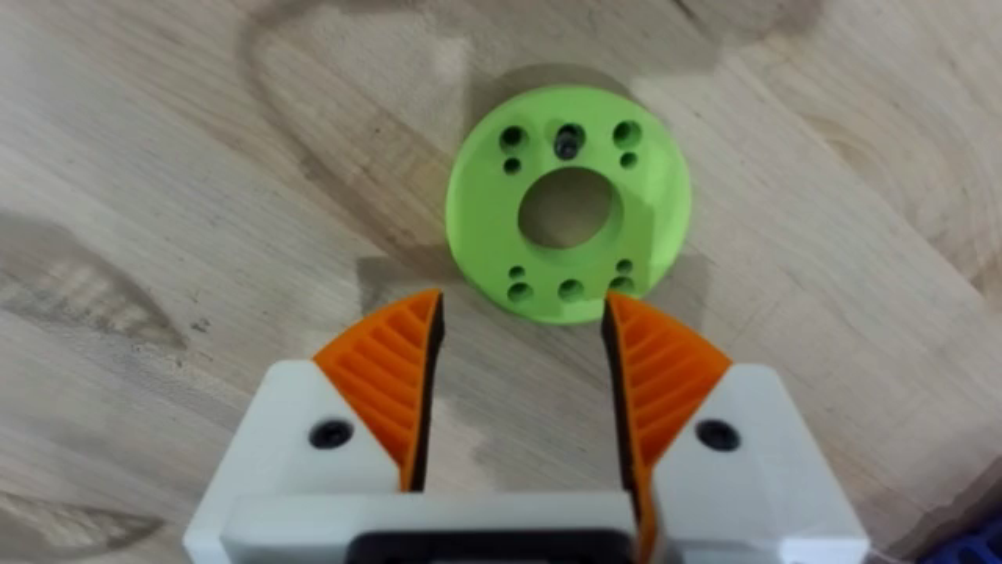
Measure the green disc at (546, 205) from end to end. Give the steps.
Physical size ≈ 8.7 cm
Endpoints: (446, 205), (689, 205)
Size in pixels = 689 - 446 = 243 px
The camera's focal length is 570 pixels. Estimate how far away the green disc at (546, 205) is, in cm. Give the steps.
Depth = focal length * physical size / size in pixels = 570 * 8.7 / 243 = 20.4 cm
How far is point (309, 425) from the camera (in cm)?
11.5
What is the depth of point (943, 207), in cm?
23.4
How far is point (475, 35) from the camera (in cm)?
19.7
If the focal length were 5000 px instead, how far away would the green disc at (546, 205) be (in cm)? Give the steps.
Depth = focal length * physical size / size in pixels = 5000 * 8.7 / 243 = 179.0 cm
